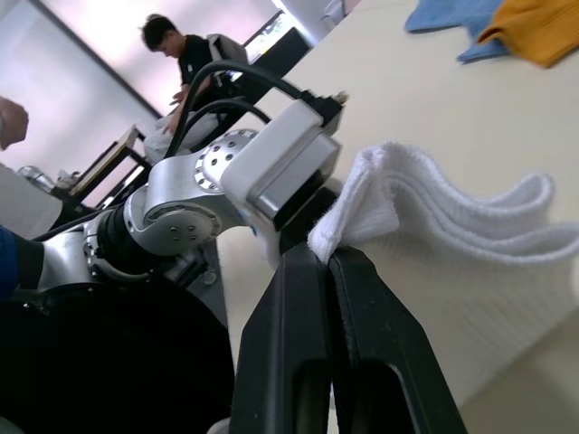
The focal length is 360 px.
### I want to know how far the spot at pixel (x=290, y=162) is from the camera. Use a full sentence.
Looking through the camera, the spot at pixel (x=290, y=162) is about 5.3 inches away.

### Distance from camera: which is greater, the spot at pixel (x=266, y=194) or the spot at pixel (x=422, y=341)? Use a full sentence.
Between the spot at pixel (x=266, y=194) and the spot at pixel (x=422, y=341), the more distant from the lens is the spot at pixel (x=266, y=194).

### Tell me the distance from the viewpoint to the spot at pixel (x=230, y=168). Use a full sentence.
The spot at pixel (x=230, y=168) has a depth from the camera of 5.4 inches.

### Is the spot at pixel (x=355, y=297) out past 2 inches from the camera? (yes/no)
yes

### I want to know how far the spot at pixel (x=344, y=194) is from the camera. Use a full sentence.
The camera's distance to the spot at pixel (x=344, y=194) comes out to 3.5 inches.

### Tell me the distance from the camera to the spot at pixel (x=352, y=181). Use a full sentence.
The camera's distance to the spot at pixel (x=352, y=181) comes out to 3.5 inches.

